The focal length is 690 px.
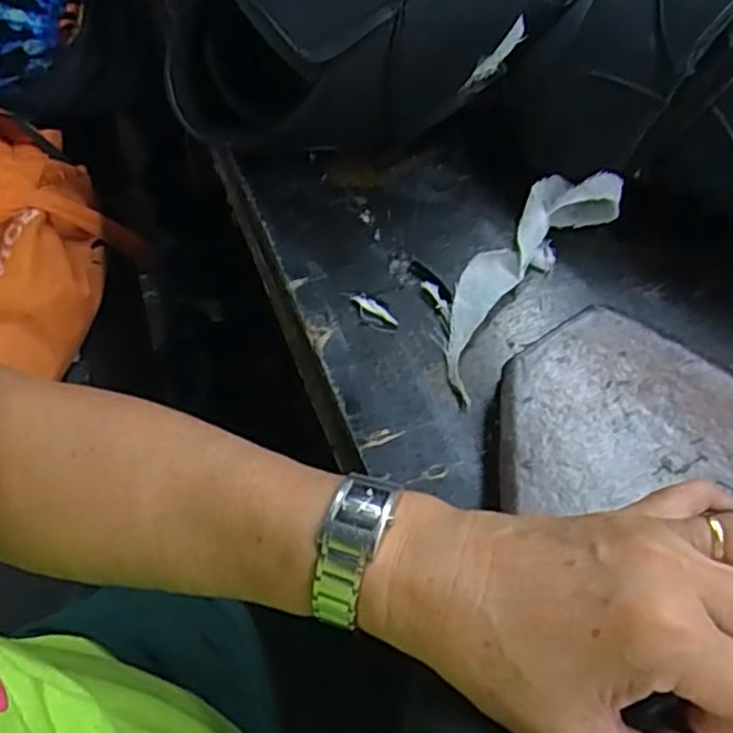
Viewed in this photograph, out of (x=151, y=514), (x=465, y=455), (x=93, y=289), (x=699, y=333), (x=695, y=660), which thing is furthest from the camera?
(x=93, y=289)

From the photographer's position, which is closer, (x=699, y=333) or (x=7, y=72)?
(x=699, y=333)

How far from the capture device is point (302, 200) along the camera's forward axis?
0.419 metres

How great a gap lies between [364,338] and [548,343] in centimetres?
9.5

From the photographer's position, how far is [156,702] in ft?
1.085

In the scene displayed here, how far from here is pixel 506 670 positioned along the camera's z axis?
0.218 meters

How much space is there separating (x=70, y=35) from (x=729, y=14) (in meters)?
0.599

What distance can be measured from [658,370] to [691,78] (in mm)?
141

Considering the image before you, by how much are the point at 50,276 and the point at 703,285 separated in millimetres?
512

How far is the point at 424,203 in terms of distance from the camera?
425mm

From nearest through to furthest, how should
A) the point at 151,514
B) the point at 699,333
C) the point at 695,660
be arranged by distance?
the point at 695,660
the point at 151,514
the point at 699,333

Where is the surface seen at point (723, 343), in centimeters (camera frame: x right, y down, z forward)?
(19.2, -1.2, 37.3)

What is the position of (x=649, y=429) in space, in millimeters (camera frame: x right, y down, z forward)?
(133, 29, 326)

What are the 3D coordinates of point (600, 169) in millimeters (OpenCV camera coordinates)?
(130, -109, 385)

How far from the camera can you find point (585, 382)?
33.8cm

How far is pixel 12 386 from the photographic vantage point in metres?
0.289

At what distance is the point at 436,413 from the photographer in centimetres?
35.1

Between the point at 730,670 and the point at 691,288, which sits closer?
the point at 730,670

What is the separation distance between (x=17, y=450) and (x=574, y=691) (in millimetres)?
221

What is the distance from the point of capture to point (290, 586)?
0.253 meters

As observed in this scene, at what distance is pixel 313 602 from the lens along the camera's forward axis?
0.824ft

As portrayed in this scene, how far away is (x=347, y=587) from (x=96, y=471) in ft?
0.361

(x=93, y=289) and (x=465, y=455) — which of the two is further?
(x=93, y=289)
